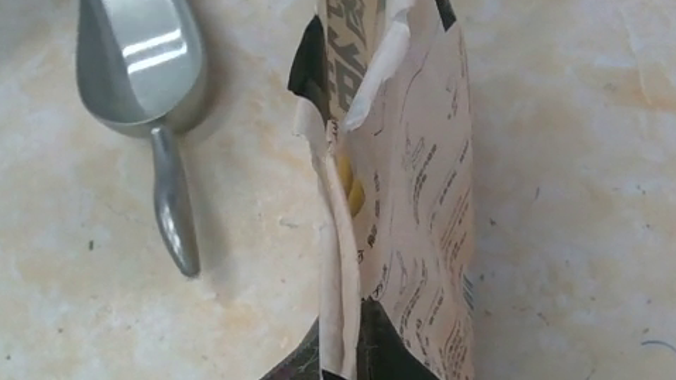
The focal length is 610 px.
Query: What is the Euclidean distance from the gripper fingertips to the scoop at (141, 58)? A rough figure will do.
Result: 13 inches
